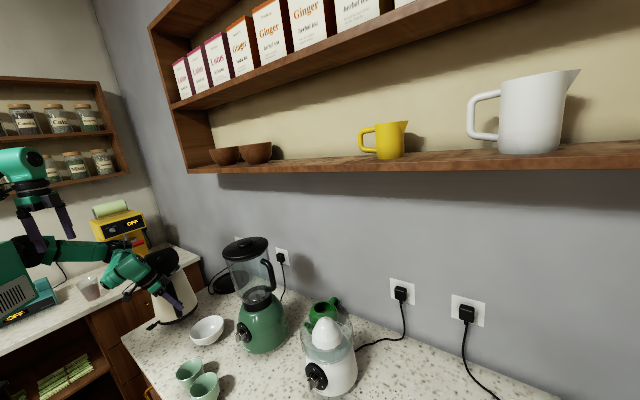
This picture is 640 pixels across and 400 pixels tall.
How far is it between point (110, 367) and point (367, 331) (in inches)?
58.14

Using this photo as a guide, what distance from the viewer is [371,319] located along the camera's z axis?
0.894 meters

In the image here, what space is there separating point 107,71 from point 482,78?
7.202 ft

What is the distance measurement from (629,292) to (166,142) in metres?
1.932

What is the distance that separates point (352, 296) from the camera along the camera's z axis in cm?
91.9

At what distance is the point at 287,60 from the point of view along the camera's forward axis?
0.595 metres

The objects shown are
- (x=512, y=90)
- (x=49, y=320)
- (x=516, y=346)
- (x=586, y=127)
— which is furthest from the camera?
(x=49, y=320)

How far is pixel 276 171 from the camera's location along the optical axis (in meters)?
0.735

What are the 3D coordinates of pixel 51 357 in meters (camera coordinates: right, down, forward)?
(-1.632, 0.957, 1.479)

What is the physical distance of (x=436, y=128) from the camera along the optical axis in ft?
1.896

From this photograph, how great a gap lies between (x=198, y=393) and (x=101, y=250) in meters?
0.686

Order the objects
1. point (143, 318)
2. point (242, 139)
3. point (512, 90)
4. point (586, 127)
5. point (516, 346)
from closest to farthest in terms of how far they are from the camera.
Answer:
point (512, 90) → point (586, 127) → point (516, 346) → point (242, 139) → point (143, 318)

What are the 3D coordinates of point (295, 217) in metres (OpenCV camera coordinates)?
(-0.099, 0.071, 0.984)

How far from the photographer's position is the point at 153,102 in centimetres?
145.2

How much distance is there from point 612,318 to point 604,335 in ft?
0.150

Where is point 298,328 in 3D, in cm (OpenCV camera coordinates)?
(-8.0, 48.0, 91.0)

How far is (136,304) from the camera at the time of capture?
1392mm

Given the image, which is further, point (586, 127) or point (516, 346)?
point (516, 346)

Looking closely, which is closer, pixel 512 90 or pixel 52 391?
pixel 512 90

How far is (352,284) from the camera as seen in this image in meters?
0.901

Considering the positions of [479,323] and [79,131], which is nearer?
[479,323]

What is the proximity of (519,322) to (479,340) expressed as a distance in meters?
0.124

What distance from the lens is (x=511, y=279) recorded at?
58.2 cm
